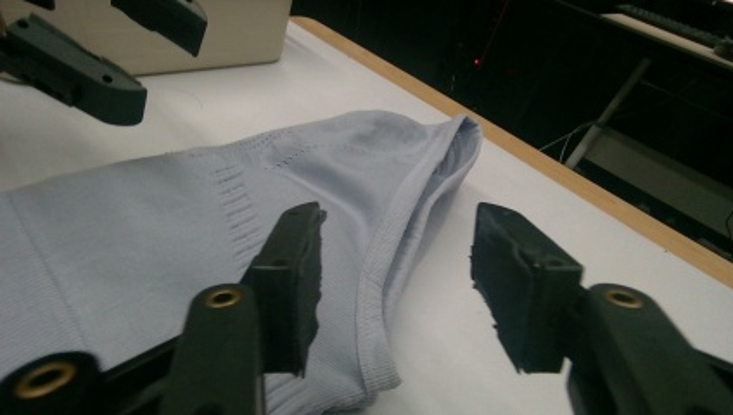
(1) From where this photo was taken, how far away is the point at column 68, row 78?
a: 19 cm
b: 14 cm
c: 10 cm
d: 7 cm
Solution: b
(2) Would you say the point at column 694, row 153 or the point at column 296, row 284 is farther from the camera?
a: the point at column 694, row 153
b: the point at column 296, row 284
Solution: a
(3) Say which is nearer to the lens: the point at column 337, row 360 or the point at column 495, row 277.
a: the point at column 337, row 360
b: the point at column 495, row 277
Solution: b
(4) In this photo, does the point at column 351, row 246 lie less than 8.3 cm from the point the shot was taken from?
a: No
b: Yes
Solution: a
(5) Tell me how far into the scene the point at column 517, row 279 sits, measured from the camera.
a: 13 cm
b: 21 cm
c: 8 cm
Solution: c
